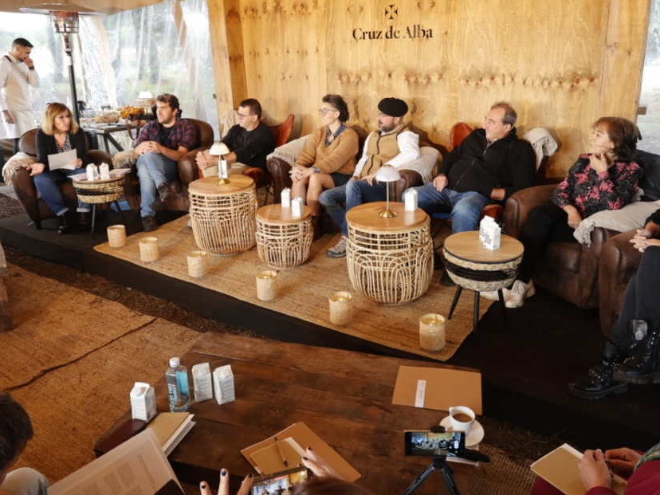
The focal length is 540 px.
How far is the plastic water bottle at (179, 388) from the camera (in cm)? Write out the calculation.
Edge pixels: (174, 357), (182, 411)
Actual span ≈ 17.8 cm
Span in pixels = √((182 - 174)² + (411 - 357)²) = 55 px
Distance from the camera = focal length × actual span / span in pixels = 540 × 17.8 / 55 = 174.8 cm
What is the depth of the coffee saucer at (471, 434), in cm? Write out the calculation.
Edge pixels: (444, 416), (479, 445)
Actual span ≈ 12.4 cm
Span in pixels = √((479 - 444)² + (445 - 416)²) = 45 px
Distance from the camera = focal length × actual span / span in pixels = 540 × 12.4 / 45 = 148.8 cm
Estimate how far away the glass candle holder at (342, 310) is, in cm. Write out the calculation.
Edge pixels: (340, 291), (340, 325)
Actual span ≈ 17.5 cm
Span in pixels = 325 - 291 = 34 px
Distance from the camera = focal length × actual span / span in pixels = 540 × 17.5 / 34 = 277.9 cm
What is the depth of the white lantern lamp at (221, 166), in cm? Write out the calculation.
Edge pixels: (215, 142), (227, 183)
Actual span ≈ 28.7 cm
Span in pixels = √((227 - 215)² + (183 - 142)²) = 43 px
Distance from the camera = focal length × actual span / span in pixels = 540 × 28.7 / 43 = 360.4 cm
